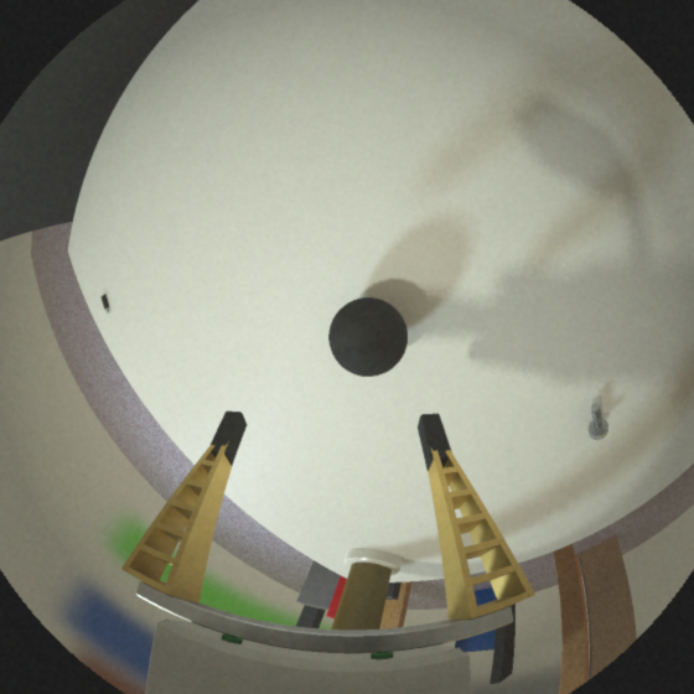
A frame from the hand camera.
The bolt at (597, 426) and the ball at (368, 337) sit about 19.8cm from each other.
In this image, the depth of the spot at pixel (330, 464) is roughly 22.3cm.
The distance between the lens and the ball at (368, 337) is 11.7cm.
Straight-line distance, the spot at pixel (614, 340) to the spot at pixel (438, 135): 17.8cm.
Measured from the camera, the bolt at (597, 426) is 12.4cm away.
Taking depth into account, the spot at pixel (414, 305) and the spot at pixel (330, 464) are 16.5cm apart.
A straight line from the spot at pixel (559, 200) to the spot at pixel (115, 250) would be 40.5cm long.
Relative to the camera, the spot at pixel (438, 135) sits at a depth of 10.1cm.
